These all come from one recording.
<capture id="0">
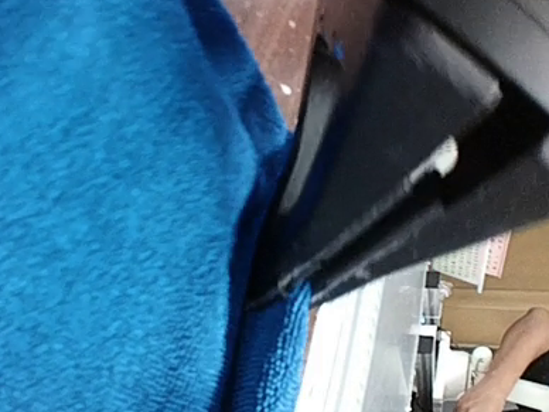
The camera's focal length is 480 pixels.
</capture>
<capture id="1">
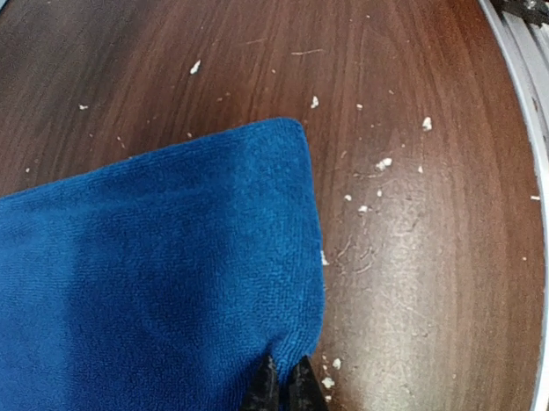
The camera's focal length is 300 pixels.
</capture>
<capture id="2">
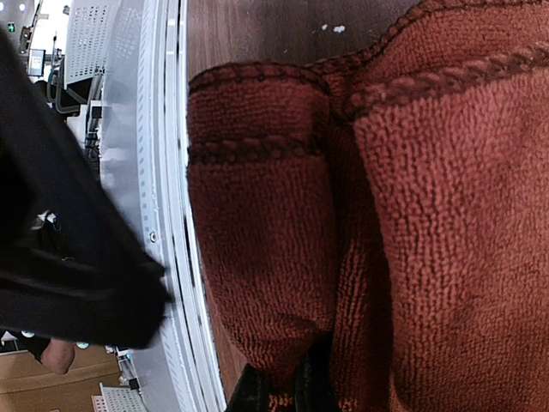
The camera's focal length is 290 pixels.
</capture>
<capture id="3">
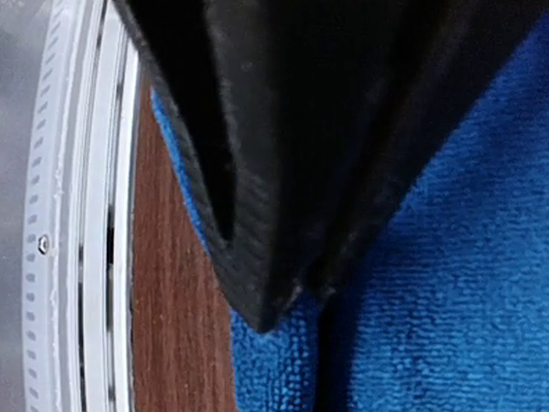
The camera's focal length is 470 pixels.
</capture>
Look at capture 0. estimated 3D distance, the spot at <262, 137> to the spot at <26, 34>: 0.068 metres
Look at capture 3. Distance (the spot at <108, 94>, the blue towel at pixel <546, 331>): 0.190 metres
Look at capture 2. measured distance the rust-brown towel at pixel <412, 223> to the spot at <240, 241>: 0.037 metres
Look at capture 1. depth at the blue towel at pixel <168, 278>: 0.104 metres
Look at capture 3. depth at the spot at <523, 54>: 0.074 metres
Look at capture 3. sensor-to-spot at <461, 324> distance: 0.075 metres
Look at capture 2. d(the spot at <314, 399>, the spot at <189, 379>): 0.224 metres
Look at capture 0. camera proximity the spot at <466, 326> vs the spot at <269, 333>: The spot at <269, 333>
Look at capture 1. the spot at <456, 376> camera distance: 0.089 metres
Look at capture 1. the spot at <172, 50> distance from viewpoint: 0.143 metres
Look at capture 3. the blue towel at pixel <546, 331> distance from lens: 0.066 metres
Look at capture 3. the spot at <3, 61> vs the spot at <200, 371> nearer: The spot at <200, 371>
